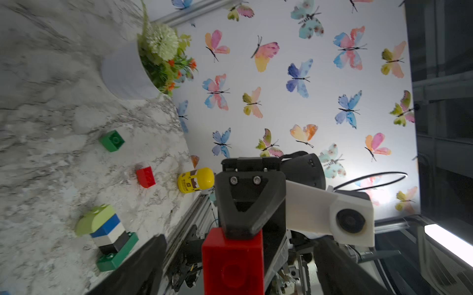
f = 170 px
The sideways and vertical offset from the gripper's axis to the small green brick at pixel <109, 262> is 22.4 centimeters left and 20.3 centimeters down.
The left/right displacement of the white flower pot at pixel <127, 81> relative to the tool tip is 25.1 centimeters left.
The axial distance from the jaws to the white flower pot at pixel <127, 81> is 33.7 centimeters.
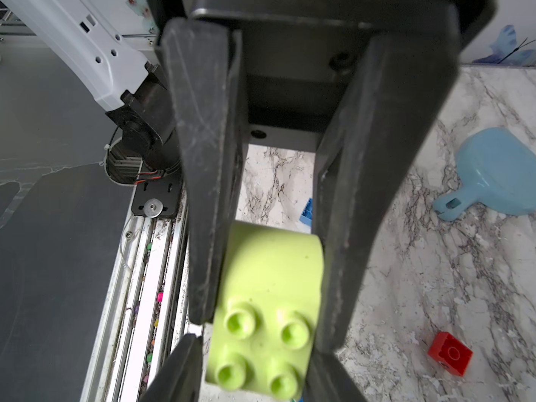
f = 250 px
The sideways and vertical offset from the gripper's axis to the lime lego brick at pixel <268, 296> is 0.7 centimeters right and 3.0 centimeters up.
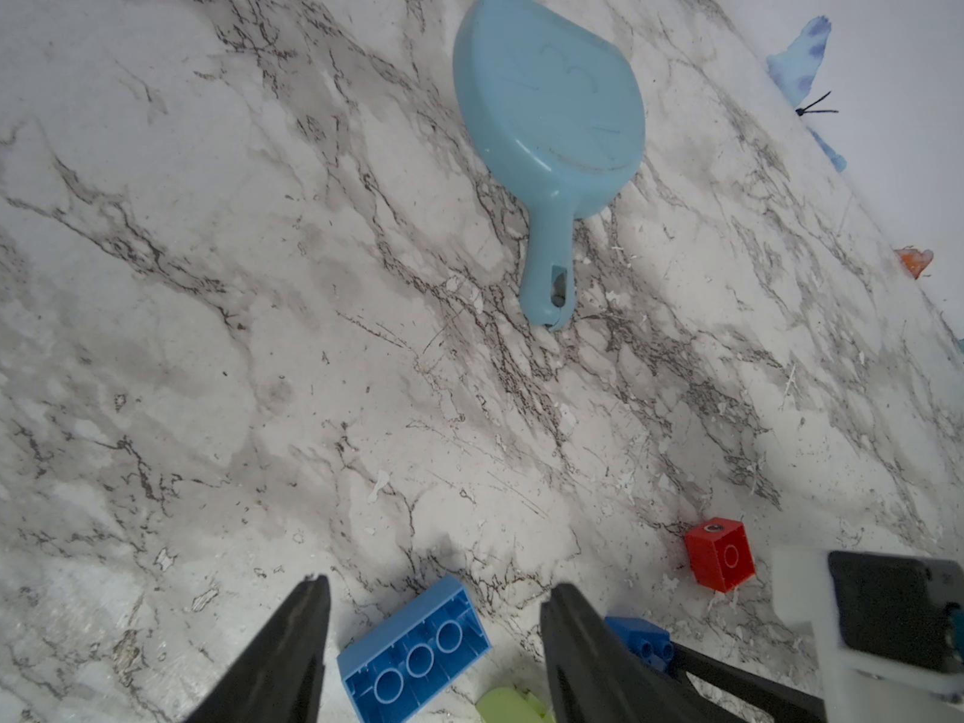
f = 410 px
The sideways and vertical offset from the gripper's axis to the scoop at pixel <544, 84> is 6.9 centimeters right and 12.1 centimeters up.
